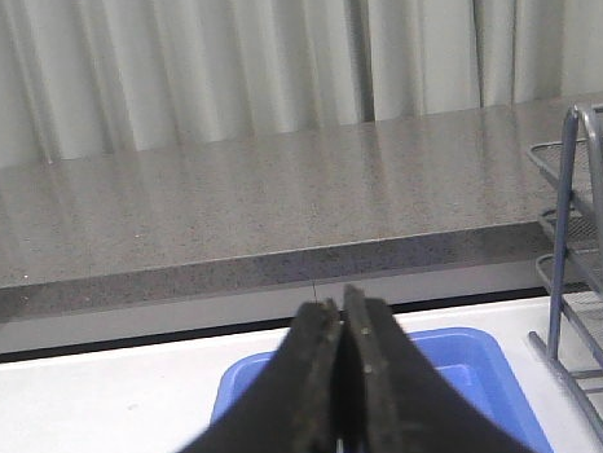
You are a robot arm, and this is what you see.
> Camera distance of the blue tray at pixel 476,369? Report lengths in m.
0.596 m
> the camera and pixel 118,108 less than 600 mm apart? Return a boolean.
false
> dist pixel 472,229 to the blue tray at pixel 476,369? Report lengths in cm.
16.3 cm
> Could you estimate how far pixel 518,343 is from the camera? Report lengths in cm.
63.9 cm
